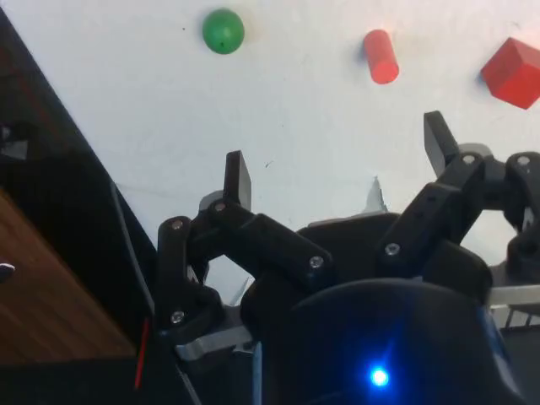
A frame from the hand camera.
Prompt: Estimate how far from the lens the cylinder is. No need to be exact. Tell me briefly.
Response: Close to 525 mm.

Prompt: Set the gripper width for the cylinder: how wide is it? No need to be exact. Tell me briefly.
Response: 28 mm wide.

Prompt: I'm wondering how far the cube at (512, 71) is from the cylinder at (380, 56). No need to be exact. Tell me briefly.
Response: The distance is about 145 mm.

Prompt: How much distance separates the camera from the ball? No need to be exact. Tell me briefly.
Response: Looks like 520 mm.

Prompt: From this vantage point, how far off is the cube? No need to be exact. Tell me briefly.
Response: I'd estimate 546 mm.

